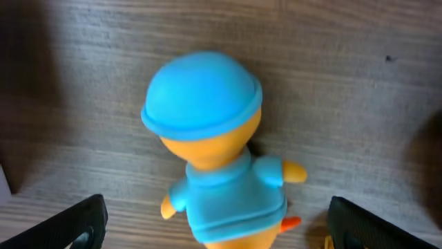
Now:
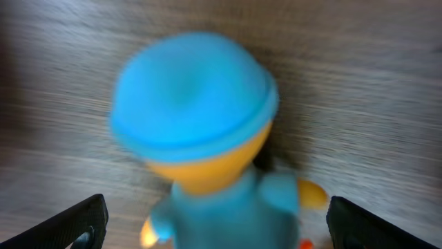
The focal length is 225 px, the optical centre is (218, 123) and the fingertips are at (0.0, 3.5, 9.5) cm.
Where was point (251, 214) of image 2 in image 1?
[246, 187]
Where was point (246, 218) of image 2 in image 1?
[242, 190]
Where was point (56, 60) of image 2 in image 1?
[93, 74]
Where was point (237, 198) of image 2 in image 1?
[235, 175]
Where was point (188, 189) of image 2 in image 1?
[199, 167]
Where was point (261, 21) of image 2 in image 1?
[251, 41]
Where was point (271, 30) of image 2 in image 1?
[259, 47]
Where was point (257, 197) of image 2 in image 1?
[251, 174]
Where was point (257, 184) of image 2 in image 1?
[251, 164]
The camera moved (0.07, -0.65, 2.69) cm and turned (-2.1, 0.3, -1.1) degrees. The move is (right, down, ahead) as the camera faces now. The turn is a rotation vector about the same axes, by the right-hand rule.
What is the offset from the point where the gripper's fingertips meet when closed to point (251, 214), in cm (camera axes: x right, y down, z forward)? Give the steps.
Same point in image 1: (246, 187)
Lens distortion: small
Corrected for the turn = (246, 187) rotated by (2.1, -0.3, 1.1) degrees = (243, 179)
Shift in y = 179 − 214 = -35 px
Pixels from centre = 179 − 123 = 56 px
Depth = (focal length × move down − pixels from centre × move ahead) / shift = (225 × (-0.65) − 56 × 2.69) / (-35) = (-146.25 − 150.64) / (-35) = -296.89 / (-35) = 8.5 cm
Right of the camera = (x − centre x) × depth / focal length = (251 − 218) × 8.5 / 225 = 1.2 cm
Down from the camera = (y − centre y) × depth / focal length = (214 − 123) × 8.5 / 225 = 3.4 cm
From the fingertips = (right, down, depth) − fingertips = (1.2, 3.4, 8.5) − (0.0, 3.5, 9.5) = (1.2, -0.1, -1.0) cm
Between the fingers? yes
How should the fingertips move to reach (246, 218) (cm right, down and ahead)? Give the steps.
Same point in image 1: (242, 190)
Lens distortion: small
Corrected for the turn = (242, 190) rotated by (2.1, -0.3, 1.1) degrees = (239, 182)
Shift in y = 182 − 218 = -36 px
Pixels from centre = 182 − 123 = 59 px
Depth = (focal length × move down − pixels from centre × move ahead) / shift = (225 × (-0.65) − 59 × 2.69) / (-36) = (-146.25 − 158.71) / (-36) = -304.96 / (-36) = 8.5 cm
Right of the camera = (x − centre x) × depth / focal length = (246 − 218) × 8.5 / 225 = 1.1 cm
Down from the camera = (y − centre y) × depth / focal length = (218 − 123) × 8.5 / 225 = 3.6 cm
From the fingertips = (right, down, depth) − fingertips = (1.1, 3.6, 8.5) − (0.0, 3.5, 9.5) = (1.1, 0.1, -1.0) cm
Between the fingers? yes
